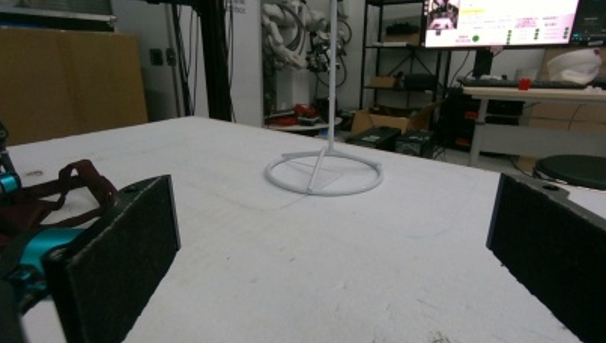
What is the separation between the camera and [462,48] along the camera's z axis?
1.548 metres

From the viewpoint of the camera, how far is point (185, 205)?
0.303 meters

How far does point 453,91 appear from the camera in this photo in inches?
101.71

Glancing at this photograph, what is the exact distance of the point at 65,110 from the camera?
56.22 inches

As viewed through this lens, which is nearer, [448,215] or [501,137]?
[448,215]

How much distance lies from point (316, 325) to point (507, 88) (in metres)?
1.438

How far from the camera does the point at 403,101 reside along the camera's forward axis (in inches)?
121.57

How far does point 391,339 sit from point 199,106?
5.152 ft

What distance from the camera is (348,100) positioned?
3405 millimetres

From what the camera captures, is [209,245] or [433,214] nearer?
[209,245]

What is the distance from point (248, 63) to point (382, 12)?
1650 millimetres

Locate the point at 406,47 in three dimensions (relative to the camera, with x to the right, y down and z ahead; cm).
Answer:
(88.4, -105.7, 280.0)

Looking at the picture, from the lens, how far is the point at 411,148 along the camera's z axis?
169.6 centimetres

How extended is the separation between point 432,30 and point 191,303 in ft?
5.650

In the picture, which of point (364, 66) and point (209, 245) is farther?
point (364, 66)

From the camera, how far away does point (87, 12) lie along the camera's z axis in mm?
1970

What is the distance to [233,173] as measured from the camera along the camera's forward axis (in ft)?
1.261

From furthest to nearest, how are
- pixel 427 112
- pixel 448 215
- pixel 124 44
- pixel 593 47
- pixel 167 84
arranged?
pixel 427 112 > pixel 167 84 > pixel 124 44 > pixel 593 47 > pixel 448 215

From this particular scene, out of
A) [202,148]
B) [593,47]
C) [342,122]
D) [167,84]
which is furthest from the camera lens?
[342,122]

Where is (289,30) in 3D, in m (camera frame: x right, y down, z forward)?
(-0.115, -1.193, 2.775)

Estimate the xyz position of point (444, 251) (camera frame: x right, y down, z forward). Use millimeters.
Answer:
(101, 57, 233)

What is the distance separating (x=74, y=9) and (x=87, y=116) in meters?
0.880

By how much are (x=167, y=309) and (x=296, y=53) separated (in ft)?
9.183
